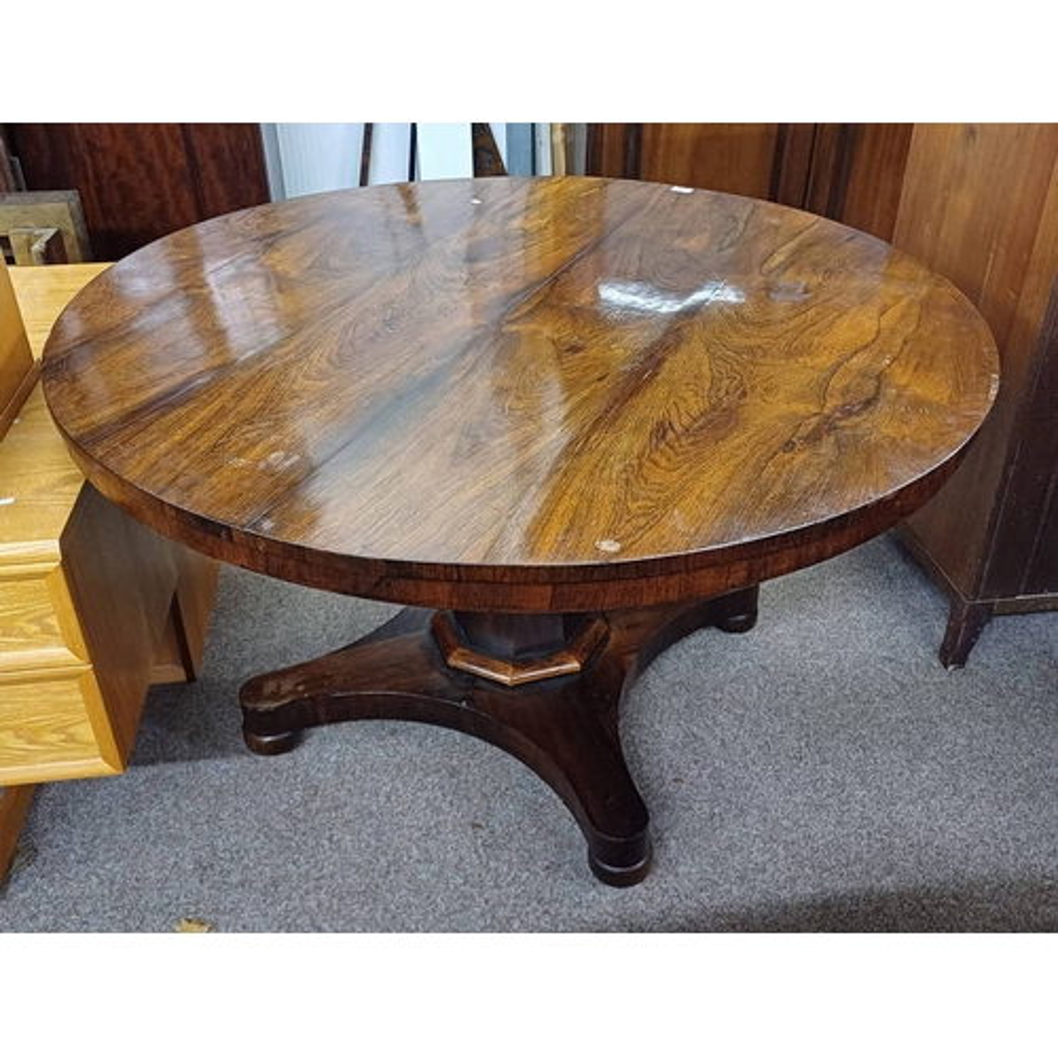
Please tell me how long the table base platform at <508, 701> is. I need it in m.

about 0.76m

